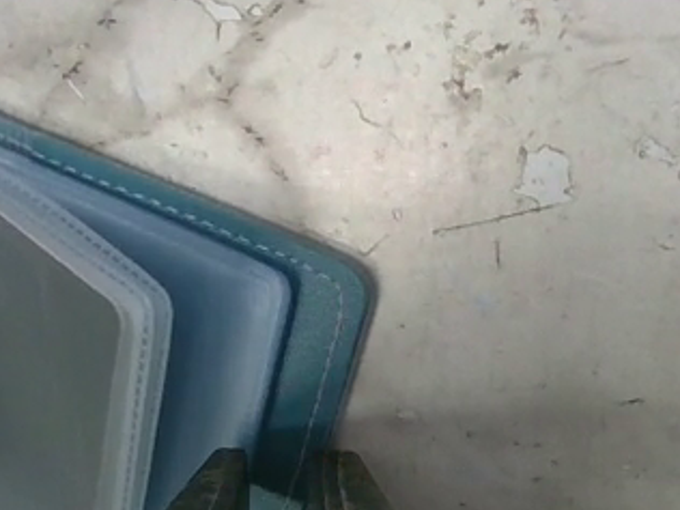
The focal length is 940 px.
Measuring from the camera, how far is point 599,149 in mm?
115

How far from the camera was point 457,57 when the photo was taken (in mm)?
118

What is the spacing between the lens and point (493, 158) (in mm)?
121

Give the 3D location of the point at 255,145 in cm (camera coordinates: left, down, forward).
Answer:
(1.2, -1.5, 13.5)

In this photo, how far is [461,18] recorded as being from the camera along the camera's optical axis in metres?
0.116

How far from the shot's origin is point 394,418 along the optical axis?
141 millimetres

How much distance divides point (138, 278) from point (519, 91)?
65 millimetres

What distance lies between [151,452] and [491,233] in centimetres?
7.1

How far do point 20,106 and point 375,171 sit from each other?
6.1 cm

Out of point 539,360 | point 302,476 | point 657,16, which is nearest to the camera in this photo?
point 657,16

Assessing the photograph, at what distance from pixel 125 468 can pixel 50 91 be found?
62 mm

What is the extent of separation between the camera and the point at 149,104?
140 millimetres

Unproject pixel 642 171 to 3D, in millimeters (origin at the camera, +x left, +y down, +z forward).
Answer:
(-36, -10, 114)

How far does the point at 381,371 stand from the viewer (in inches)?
5.48

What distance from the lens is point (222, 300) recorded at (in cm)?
14.1

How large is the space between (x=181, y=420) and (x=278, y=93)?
5.7 centimetres

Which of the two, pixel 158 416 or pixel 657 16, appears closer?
pixel 657 16

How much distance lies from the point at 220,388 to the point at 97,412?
0.022 m

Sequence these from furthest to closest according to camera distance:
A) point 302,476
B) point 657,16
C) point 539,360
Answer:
point 302,476 > point 539,360 > point 657,16

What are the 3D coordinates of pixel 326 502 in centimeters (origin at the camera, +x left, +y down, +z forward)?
(0.2, 3.2, 11.7)

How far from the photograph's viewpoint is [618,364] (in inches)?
4.85

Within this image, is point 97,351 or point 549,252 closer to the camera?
point 549,252
